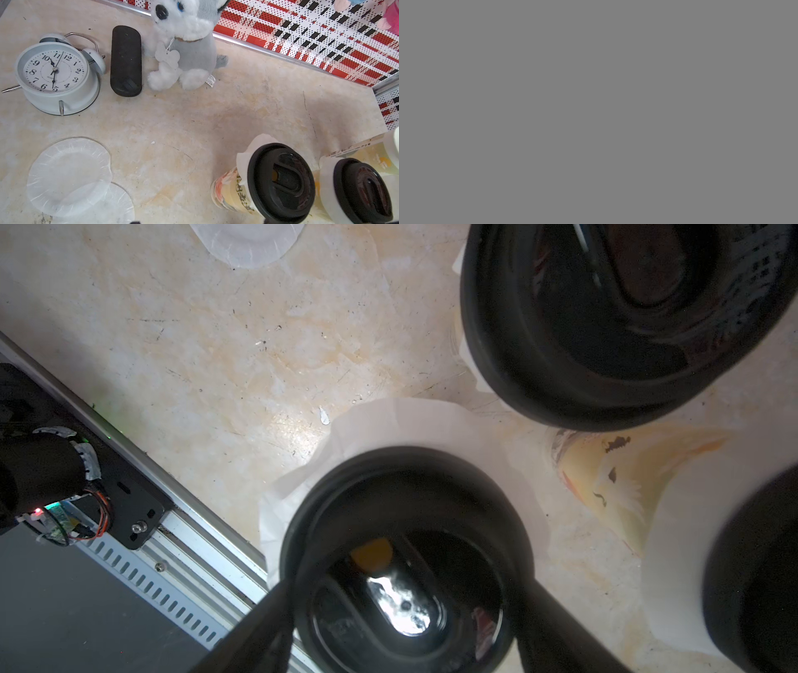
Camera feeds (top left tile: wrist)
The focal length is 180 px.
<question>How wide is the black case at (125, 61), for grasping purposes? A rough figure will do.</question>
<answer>Approx. 6 centimetres</answer>
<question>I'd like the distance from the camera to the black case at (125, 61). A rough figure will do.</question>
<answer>Approx. 36 centimetres</answer>
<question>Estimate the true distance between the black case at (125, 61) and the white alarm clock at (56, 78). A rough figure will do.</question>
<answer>Approx. 12 centimetres</answer>
